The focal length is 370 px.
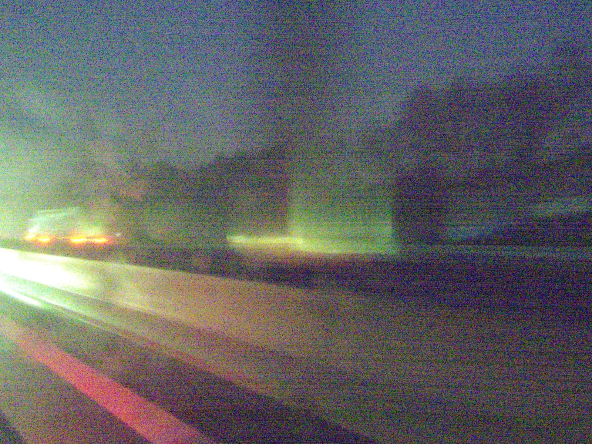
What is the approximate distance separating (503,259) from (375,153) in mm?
30447

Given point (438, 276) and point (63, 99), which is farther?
point (438, 276)

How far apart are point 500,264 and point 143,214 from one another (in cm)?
5424

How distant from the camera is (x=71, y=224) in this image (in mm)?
37431

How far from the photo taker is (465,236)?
2703 cm

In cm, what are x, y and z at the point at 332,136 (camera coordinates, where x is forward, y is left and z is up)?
(442, -43, 98)

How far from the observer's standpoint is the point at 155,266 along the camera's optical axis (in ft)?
28.4

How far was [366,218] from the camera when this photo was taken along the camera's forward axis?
98.3 feet

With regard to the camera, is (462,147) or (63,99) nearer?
(63,99)

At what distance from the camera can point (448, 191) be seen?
2749 centimetres

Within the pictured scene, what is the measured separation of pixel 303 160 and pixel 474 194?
2550cm

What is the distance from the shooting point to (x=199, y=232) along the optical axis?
44.3m

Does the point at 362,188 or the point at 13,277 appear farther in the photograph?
the point at 362,188

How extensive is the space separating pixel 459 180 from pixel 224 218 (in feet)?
79.9

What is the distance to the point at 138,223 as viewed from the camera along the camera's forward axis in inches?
2108

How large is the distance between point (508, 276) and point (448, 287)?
2.04 feet

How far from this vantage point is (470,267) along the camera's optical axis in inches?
175

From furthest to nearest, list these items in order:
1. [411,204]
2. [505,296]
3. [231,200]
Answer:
[231,200]
[411,204]
[505,296]

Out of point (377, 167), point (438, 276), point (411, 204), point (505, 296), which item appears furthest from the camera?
point (377, 167)

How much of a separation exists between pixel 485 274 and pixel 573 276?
0.79 meters

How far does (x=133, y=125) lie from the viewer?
1.56 meters

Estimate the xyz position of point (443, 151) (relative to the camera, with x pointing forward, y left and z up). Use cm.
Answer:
(2933, -1138, 530)

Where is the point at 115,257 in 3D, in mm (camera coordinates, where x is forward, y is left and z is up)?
(9893, 4963, -957)
